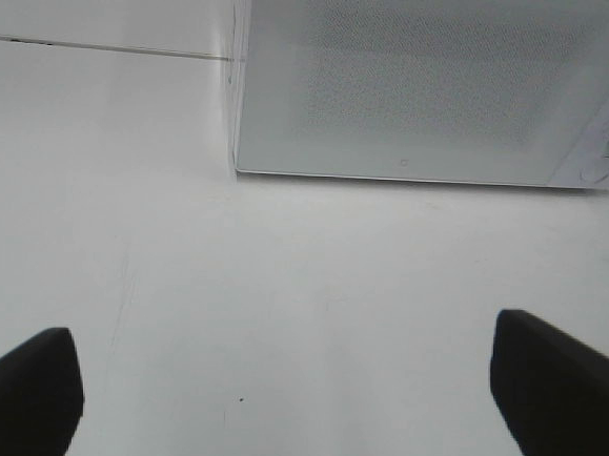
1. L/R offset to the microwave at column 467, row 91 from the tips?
The TCP must translate sideways to align with the microwave at column 467, row 91, by 14 centimeters to the right.
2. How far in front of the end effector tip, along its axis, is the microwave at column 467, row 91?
For the fingertips to be even with the microwave at column 467, row 91, the arm must advance 32 centimeters.
